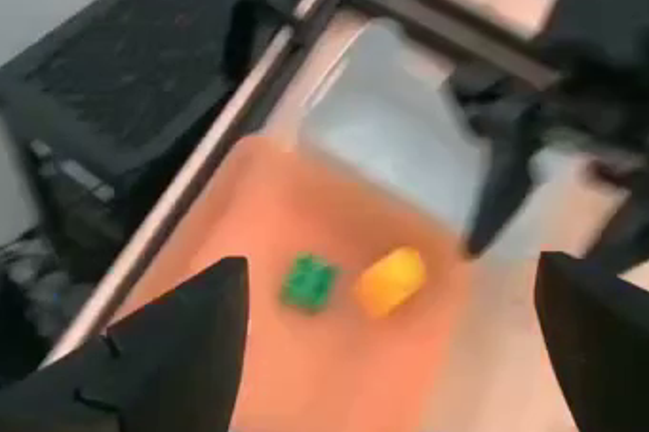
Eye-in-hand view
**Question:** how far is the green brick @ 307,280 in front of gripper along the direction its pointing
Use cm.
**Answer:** 28.8 centimetres.

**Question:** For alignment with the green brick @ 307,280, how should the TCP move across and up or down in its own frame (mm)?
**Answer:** Left 29 millimetres, down 170 millimetres.

